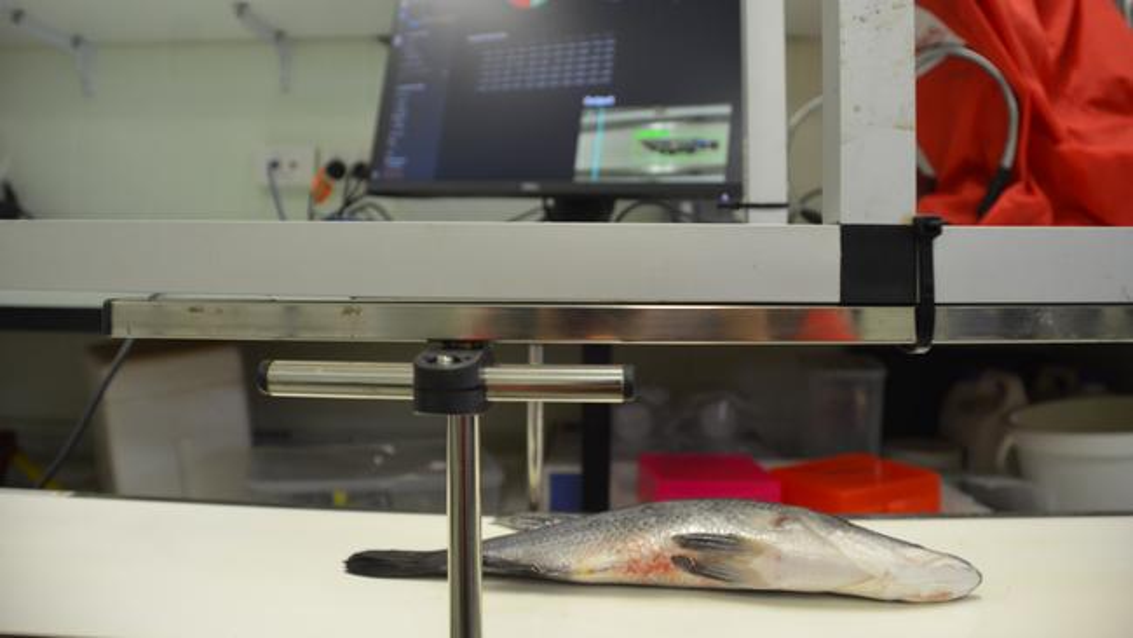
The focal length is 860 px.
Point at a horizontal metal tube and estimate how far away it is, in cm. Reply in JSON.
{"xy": [401, 382], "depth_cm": 49.9}
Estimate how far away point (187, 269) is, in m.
0.494
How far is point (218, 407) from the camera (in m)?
1.290
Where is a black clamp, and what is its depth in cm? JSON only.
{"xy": [926, 281], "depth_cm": 49.8}
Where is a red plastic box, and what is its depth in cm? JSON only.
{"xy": [860, 487], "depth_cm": 98.1}
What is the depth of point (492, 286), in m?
0.492
